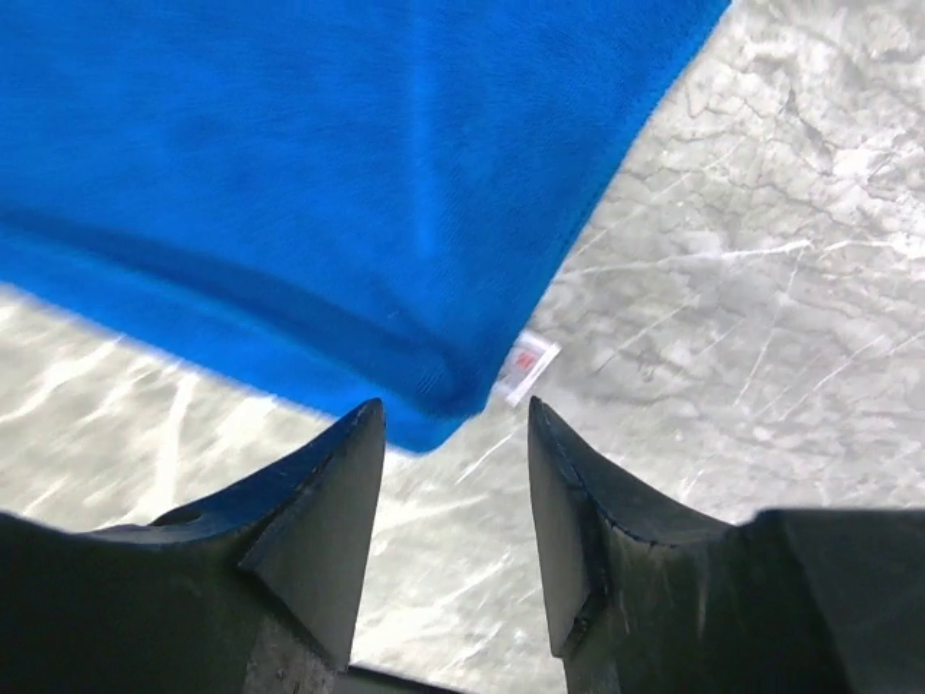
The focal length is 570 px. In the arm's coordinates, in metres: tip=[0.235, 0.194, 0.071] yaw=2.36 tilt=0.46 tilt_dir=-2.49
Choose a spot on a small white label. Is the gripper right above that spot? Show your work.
Small white label: at (528, 366)
Going straight down, the gripper lands at: (449, 330)
Gap right in the picture: about 0.030 m
Gap up in the picture: about -0.017 m
Picture right, in the arm's axes = (cos(yaw), sin(yaw)) = (cos(2.36), sin(2.36)) = (-0.710, 0.704)
Picture up, in the arm's axes = (-sin(yaw), cos(yaw)) = (-0.704, -0.710)
Move = gap right * picture right + gap up * picture up = 0.030 * (-0.710, 0.704) + (-0.017) * (-0.704, -0.710) = (-0.009, 0.033) m
Goal = tip + move = (0.235, 0.194) + (-0.009, 0.033) = (0.226, 0.227) m
Distance to move = sqrt((-0.009)^2 + 0.033^2) = 0.034 m
Lined up (within 0.02 m)? 0.034 >= 0.02, so no
